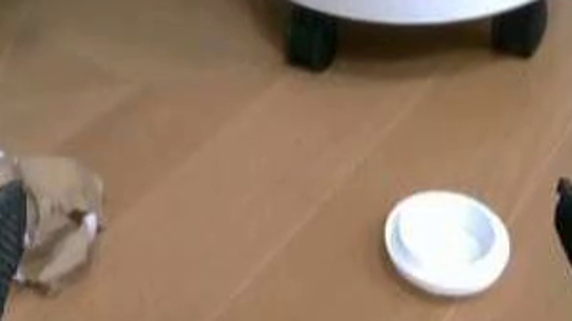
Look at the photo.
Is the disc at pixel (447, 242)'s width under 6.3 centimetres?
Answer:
nope
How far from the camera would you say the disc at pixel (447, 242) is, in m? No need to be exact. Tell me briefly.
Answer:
The disc at pixel (447, 242) appears at a camera distance of 0.49 metres.
